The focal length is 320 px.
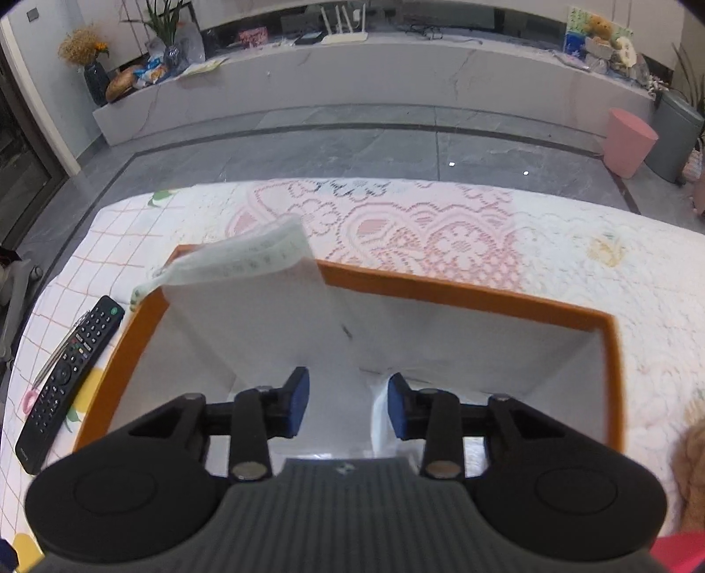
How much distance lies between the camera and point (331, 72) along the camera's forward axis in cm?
117.1

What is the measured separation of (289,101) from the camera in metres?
1.320

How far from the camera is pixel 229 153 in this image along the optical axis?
1192mm

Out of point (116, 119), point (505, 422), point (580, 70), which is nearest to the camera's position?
point (505, 422)

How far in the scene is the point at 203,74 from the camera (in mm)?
1205

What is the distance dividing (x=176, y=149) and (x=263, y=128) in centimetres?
45.6

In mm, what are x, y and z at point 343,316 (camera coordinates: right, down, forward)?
(-2, 8, 145)

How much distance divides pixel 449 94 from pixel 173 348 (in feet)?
4.703

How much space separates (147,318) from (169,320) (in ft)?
0.047

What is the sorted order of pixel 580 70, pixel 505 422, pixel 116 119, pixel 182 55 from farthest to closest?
pixel 116 119 > pixel 182 55 > pixel 580 70 > pixel 505 422

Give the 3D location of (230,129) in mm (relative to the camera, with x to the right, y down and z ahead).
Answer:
(-545, -777, 1324)

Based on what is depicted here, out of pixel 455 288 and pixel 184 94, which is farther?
pixel 184 94

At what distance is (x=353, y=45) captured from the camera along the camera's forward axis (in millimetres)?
1050

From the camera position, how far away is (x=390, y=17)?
1.082m

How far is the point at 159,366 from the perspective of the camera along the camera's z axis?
150mm

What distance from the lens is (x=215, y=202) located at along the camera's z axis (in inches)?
13.93

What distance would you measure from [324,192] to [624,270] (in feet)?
1.060

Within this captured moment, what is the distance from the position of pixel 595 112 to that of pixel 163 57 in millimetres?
2162

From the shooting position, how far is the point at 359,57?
3.588 ft

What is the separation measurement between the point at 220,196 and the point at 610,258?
433mm

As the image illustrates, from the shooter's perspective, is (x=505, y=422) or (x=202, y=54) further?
(x=202, y=54)

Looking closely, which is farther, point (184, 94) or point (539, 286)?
point (184, 94)

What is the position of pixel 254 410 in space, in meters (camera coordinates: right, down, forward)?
(-0.025, 0.030, 0.081)
